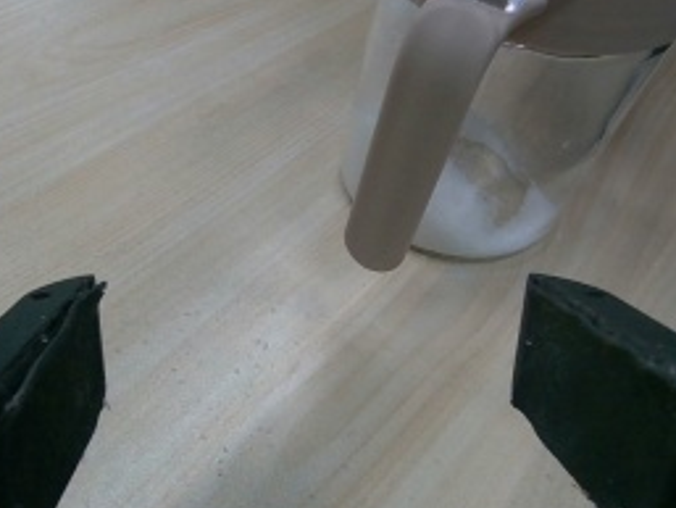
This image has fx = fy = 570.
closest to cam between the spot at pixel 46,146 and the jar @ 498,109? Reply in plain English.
Of the jar @ 498,109 and the spot at pixel 46,146, the one nearer the lens is the jar @ 498,109.
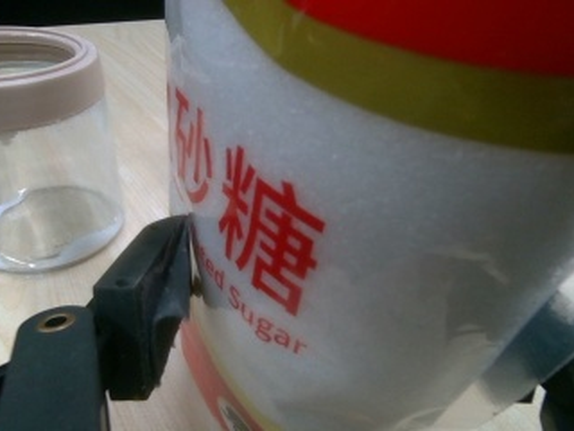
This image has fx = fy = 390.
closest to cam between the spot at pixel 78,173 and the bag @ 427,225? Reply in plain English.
Of the bag @ 427,225 and the spot at pixel 78,173, the one nearer the lens is the bag @ 427,225.
